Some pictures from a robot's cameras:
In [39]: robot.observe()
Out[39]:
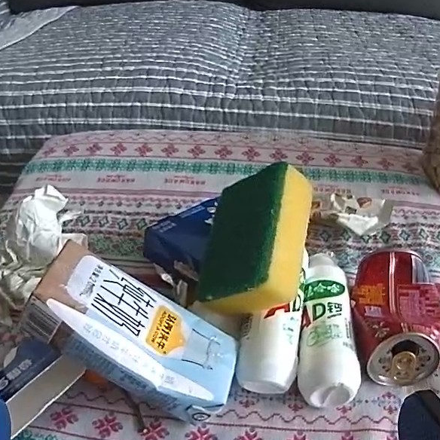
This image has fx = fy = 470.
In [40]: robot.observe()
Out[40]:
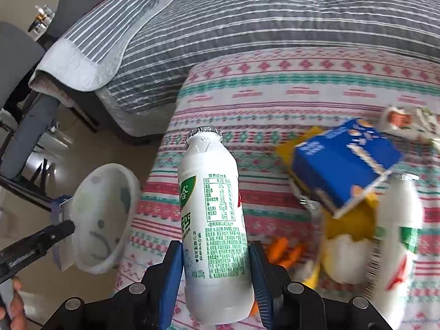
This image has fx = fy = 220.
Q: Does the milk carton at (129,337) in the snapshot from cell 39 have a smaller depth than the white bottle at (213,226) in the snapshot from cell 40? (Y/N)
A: N
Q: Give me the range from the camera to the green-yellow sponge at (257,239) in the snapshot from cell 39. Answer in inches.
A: roughly 10.2 inches
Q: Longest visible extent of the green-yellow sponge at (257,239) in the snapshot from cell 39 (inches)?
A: roughly 3.6 inches
